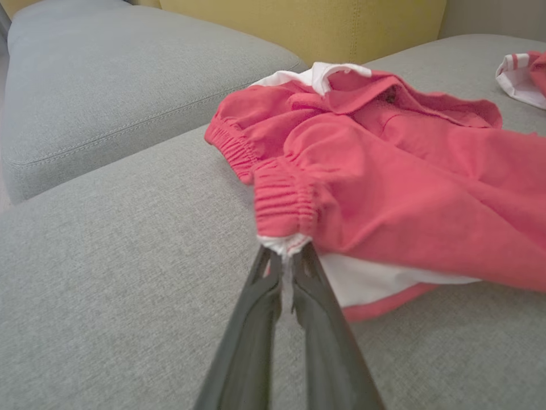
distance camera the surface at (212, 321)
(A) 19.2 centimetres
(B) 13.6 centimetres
(B) 13.6 centimetres
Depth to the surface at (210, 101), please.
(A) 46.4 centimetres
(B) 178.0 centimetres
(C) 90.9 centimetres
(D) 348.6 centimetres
(A) 46.4 centimetres
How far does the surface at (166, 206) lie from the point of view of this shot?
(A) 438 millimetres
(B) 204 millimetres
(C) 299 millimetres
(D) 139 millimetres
(B) 204 millimetres
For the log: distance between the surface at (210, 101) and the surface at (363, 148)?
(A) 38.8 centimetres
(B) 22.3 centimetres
(A) 38.8 centimetres
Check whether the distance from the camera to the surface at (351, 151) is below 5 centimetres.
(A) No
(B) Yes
(A) No
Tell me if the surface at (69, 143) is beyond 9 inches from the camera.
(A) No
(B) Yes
(B) Yes
